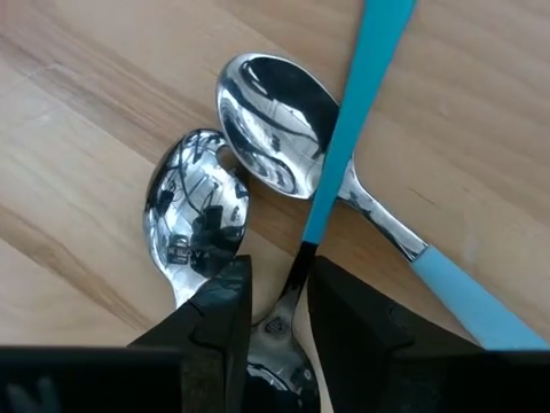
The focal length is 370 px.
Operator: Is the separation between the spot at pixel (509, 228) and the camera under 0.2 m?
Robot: Yes.
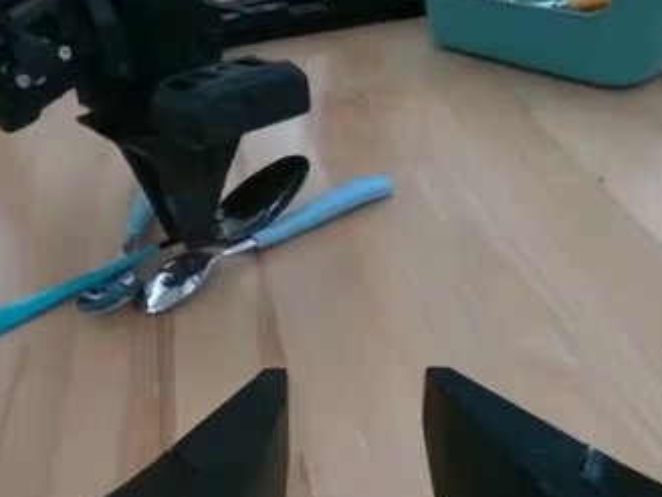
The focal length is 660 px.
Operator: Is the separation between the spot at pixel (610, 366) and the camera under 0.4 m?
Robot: Yes.
